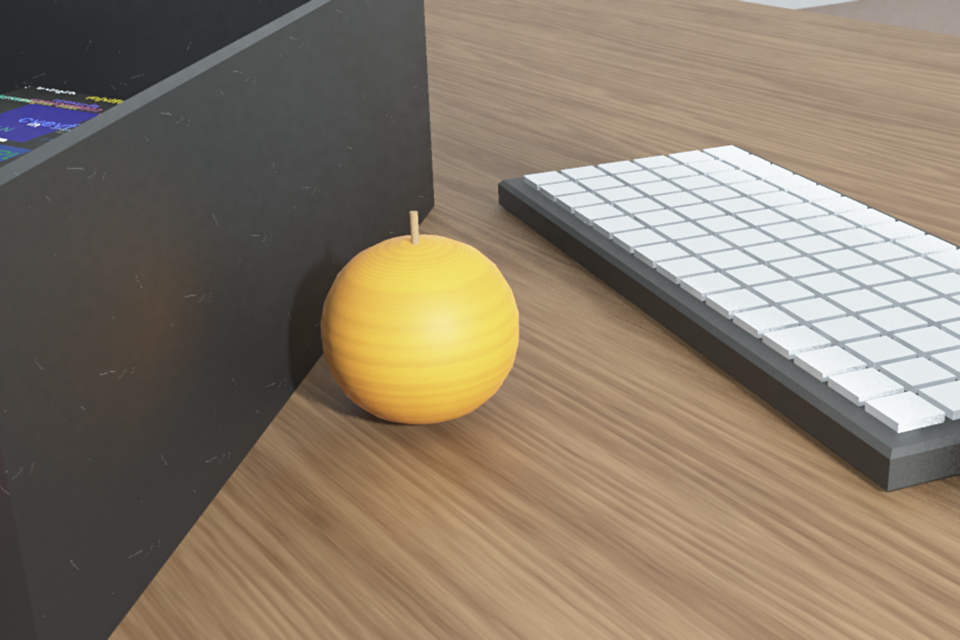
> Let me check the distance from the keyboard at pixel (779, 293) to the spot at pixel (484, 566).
about 18.1 cm
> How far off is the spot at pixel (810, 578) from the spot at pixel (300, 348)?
about 19.8 cm
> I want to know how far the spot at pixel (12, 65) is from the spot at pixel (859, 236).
about 40.8 cm
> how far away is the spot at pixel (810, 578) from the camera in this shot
about 34.8 cm
